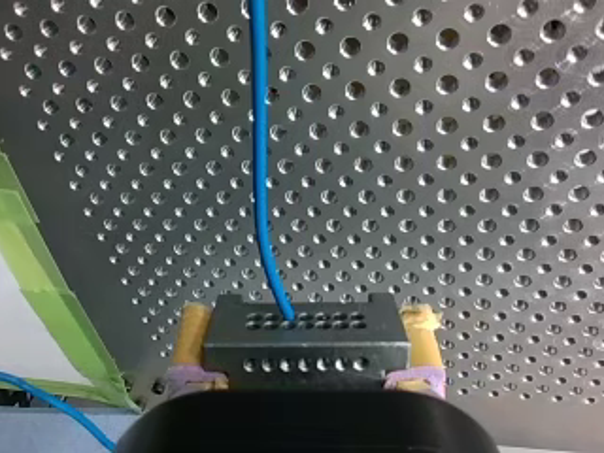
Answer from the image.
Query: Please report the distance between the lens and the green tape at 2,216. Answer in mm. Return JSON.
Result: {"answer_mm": 361}
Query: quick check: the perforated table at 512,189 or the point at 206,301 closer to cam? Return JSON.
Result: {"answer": "perforated table at 512,189"}
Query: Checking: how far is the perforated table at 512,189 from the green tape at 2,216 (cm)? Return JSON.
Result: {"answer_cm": 30.3}
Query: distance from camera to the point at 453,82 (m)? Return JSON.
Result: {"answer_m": 0.247}
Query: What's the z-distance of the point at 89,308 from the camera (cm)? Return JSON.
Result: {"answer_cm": 41.1}
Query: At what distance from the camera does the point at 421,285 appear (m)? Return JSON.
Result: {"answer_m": 0.330}
